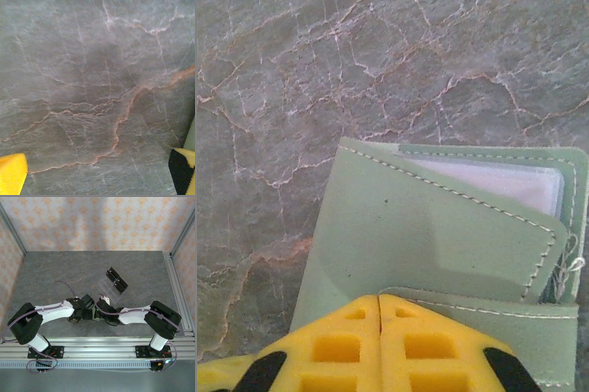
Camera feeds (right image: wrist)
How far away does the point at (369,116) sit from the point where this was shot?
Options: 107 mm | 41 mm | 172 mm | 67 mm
107 mm
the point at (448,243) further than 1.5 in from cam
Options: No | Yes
Yes
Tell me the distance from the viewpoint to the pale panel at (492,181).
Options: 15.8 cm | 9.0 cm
9.0 cm
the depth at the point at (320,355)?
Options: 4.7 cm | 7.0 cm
7.0 cm
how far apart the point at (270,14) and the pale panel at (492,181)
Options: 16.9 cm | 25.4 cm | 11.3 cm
11.3 cm
